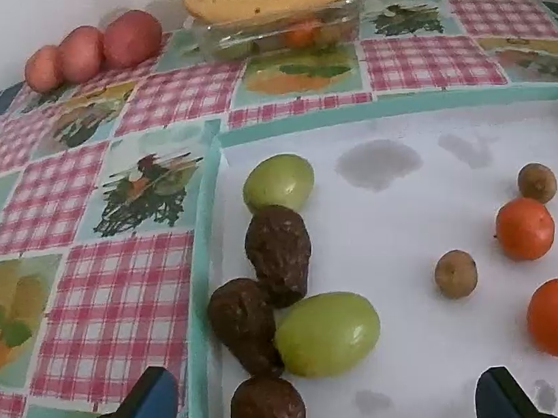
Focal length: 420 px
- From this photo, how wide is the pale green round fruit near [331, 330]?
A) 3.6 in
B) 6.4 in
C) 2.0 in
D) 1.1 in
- C
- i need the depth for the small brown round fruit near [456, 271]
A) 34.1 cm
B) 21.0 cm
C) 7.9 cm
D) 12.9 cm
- B
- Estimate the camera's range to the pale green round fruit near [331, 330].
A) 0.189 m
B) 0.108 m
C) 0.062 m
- A
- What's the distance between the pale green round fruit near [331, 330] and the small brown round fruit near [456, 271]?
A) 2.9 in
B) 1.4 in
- A
